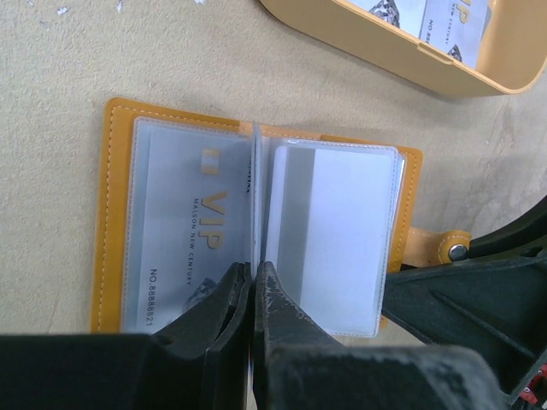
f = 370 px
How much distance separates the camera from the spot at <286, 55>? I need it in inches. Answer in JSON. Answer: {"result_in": 7.0}
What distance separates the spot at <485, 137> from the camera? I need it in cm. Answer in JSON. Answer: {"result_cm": 26.6}
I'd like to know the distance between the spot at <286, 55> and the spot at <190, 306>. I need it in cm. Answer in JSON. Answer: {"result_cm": 12.6}
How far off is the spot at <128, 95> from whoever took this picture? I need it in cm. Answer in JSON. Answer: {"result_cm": 14.6}
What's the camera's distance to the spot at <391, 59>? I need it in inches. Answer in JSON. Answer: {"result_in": 7.1}
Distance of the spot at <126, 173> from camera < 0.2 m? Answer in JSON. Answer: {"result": true}
